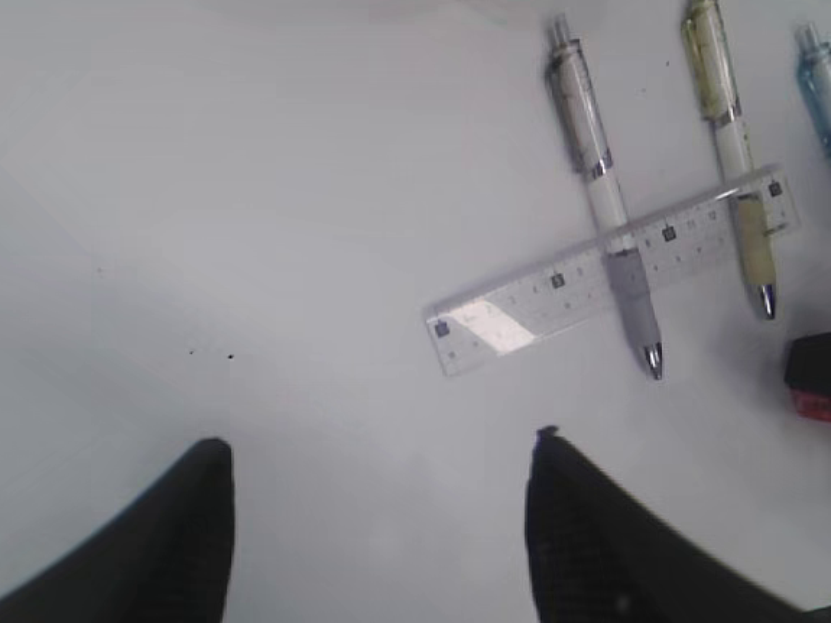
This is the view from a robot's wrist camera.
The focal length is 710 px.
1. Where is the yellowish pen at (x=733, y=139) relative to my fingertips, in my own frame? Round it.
15 cm right; 3 cm up; 20 cm forward
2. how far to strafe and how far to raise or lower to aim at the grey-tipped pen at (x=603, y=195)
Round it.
9 cm right; 1 cm up
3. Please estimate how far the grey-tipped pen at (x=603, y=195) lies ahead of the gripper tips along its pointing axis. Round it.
17 cm
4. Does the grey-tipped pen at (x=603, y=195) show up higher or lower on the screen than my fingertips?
higher
